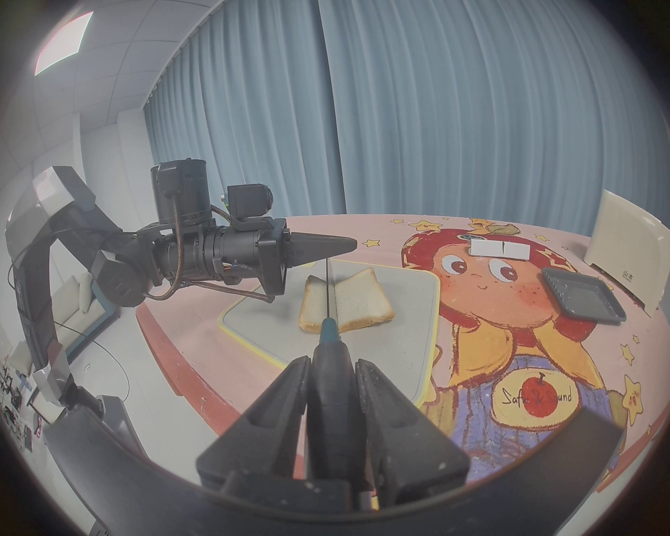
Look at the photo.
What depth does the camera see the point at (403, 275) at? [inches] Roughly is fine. 10 inches
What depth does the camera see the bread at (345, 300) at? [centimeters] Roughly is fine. 21 centimeters
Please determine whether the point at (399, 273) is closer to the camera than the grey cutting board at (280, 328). no
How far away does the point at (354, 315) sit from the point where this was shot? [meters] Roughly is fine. 0.18 meters
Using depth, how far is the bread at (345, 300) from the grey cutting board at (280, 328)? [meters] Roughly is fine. 0.08 meters
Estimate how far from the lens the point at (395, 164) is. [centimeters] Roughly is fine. 87 centimeters
